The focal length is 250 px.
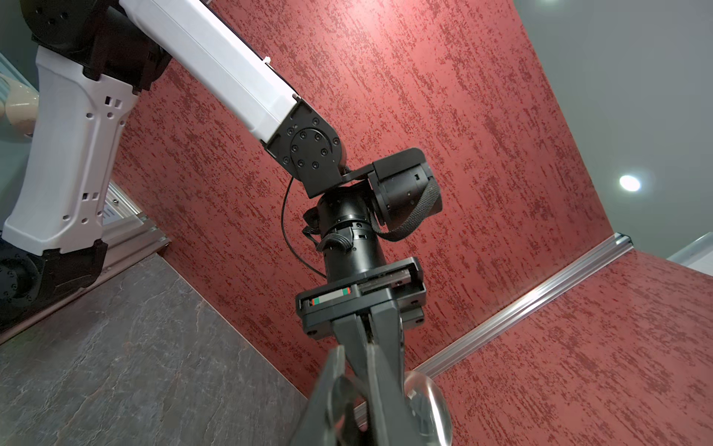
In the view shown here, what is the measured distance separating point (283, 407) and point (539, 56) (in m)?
0.965

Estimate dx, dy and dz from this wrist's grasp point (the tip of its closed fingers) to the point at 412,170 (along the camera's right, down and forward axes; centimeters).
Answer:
(5.9, -9.5, 15.3)

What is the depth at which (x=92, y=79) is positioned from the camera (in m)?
0.237

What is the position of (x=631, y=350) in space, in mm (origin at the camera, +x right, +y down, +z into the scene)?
(565, 249, 503)

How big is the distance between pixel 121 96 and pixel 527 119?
74.2 cm

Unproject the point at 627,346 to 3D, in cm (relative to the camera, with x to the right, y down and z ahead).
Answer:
(56.6, 24.6, 51.2)

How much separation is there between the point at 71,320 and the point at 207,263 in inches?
10.75

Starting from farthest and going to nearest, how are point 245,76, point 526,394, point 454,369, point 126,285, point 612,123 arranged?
1. point 454,369
2. point 526,394
3. point 612,123
4. point 126,285
5. point 245,76

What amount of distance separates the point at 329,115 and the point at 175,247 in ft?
1.608

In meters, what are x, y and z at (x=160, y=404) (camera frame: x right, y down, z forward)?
(-0.315, 0.286, 0.410)

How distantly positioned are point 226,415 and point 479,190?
0.719 metres

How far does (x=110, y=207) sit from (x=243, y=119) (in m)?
0.523

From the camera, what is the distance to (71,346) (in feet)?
1.182

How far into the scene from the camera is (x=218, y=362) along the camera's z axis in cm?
54.0

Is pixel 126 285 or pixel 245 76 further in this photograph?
pixel 126 285

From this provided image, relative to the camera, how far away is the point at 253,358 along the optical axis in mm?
623

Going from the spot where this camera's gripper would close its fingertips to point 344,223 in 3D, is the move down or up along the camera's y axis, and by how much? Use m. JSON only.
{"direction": "up", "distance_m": 0.046}

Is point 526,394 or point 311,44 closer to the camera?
point 311,44

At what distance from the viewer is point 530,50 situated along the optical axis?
21.57 inches

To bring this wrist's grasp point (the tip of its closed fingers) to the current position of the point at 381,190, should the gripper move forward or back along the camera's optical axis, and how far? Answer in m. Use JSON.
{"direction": "forward", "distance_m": 0.150}

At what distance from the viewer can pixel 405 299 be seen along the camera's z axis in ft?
0.668

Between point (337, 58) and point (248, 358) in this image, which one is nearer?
point (337, 58)

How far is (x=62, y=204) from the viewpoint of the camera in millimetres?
258

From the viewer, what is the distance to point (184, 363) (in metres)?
0.478

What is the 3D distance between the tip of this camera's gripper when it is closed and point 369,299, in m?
0.084

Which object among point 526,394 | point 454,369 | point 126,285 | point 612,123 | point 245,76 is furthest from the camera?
point 454,369

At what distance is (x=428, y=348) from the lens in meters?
0.744
